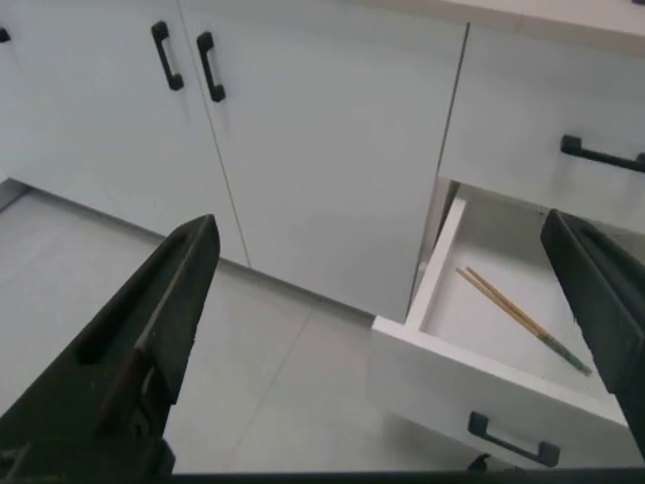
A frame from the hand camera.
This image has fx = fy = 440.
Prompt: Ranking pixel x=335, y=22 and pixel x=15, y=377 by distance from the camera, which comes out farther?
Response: Pixel x=15, y=377.

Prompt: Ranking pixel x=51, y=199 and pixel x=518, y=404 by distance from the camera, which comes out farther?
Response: Pixel x=51, y=199.

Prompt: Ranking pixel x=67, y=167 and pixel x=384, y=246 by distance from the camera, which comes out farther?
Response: Pixel x=67, y=167.

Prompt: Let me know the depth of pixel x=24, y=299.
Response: ~42.4 inches.

